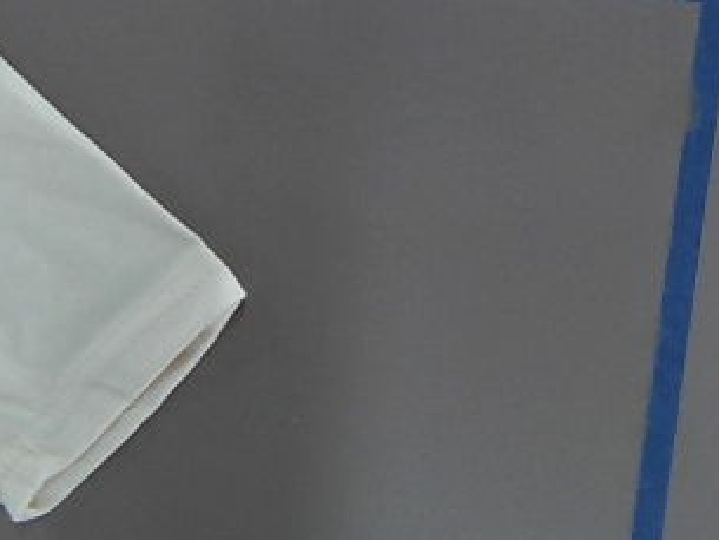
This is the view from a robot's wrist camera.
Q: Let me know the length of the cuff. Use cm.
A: Approx. 9.8 centimetres
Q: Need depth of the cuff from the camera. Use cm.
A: Approx. 33.1 centimetres
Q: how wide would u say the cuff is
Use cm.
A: Approx. 2.7 centimetres
